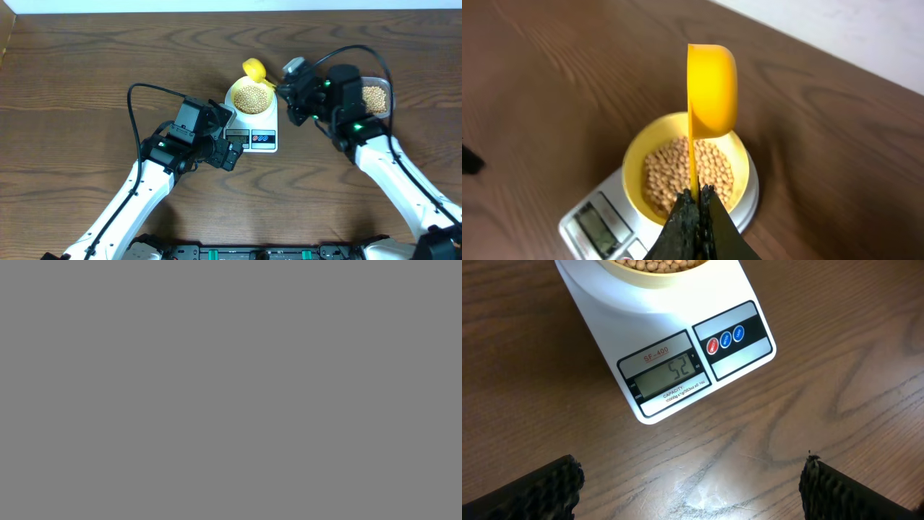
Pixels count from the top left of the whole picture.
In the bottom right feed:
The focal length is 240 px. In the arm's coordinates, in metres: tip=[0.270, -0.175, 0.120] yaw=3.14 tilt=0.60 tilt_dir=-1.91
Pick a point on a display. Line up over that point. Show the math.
Display: pixel (671, 374)
Spot straight below the gripper: (663, 439)
Error right in the picture ~ 0.004 m
Error up in the picture ~ 0.059 m
Picture right, in the arm's axes = (cos(yaw), sin(yaw)) = (cos(3.14), sin(3.14)) = (-1.000, 0.002)
Picture up, in the arm's axes = (-sin(yaw), cos(yaw)) = (-0.002, -1.000)
Move = error right * picture right + error up * picture up = 0.004 * (-1.000, 0.002) + 0.059 * (-0.002, -1.000) = (-0.004, -0.059) m
Goal = tip + move = (0.270, -0.175) + (-0.004, -0.059) = (0.266, -0.234) m
Length of the move = sqrt((-0.004)**2 + (-0.059)**2) = 0.059 m
Lined up before moving (within 0.02 m)? 0.059 >= 0.02, so no
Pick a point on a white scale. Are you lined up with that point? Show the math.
White scale: pixel (678, 354)
Spot straight below the gripper: (663, 439)
Error right in the picture ~ 0.009 m
Error up in the picture ~ 0.076 m
Picture right, in the arm's axes = (cos(yaw), sin(yaw)) = (cos(3.14), sin(3.14)) = (-1.000, 0.002)
Picture up, in the arm's axes = (-sin(yaw), cos(yaw)) = (-0.002, -1.000)
Move = error right * picture right + error up * picture up = 0.009 * (-1.000, 0.002) + 0.076 * (-0.002, -1.000) = (-0.009, -0.076) m
Goal = tip + move = (0.270, -0.175) + (-0.009, -0.076) = (0.261, -0.251) m
Length of the move = sqrt((-0.009)**2 + (-0.076)**2) = 0.077 m
Lined up (within 0.02 m)? 0.077 >= 0.02, so no
